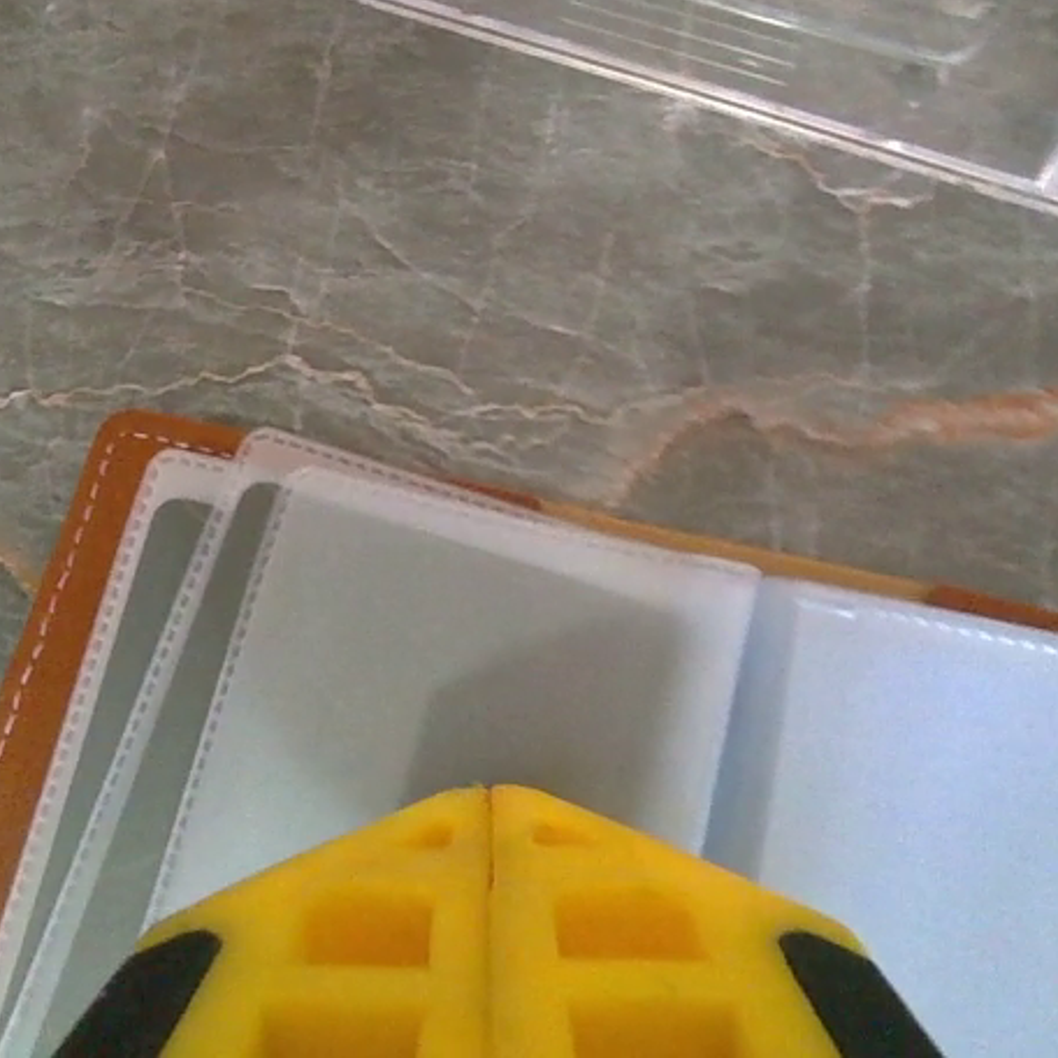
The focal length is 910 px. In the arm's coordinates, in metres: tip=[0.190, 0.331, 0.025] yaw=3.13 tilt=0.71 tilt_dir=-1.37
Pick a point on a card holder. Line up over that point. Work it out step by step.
Card holder: at (511, 641)
Where the gripper would land: (515, 823)
Offset right in the image: about 0.001 m
Offset up in the image: about 0.020 m
Image right, in the arm's axes = (cos(yaw), sin(yaw)) = (cos(3.13), sin(3.13)) = (-1.000, 0.012)
Image up, in the arm's axes = (-sin(yaw), cos(yaw)) = (-0.012, -1.000)
Move = offset right * image right + offset up * image up = 0.001 * (-1.000, 0.012) + 0.020 * (-0.012, -1.000) = (-0.001, -0.020) m
Target = tip + move = (0.190, 0.331) + (-0.001, -0.020) = (0.189, 0.311) m
Length of the move = sqrt((-0.001)^2 + (-0.020)^2) = 0.02002 m
Lined up before moving (within 0.02 m)? 0.02002 >= 0.02, so no
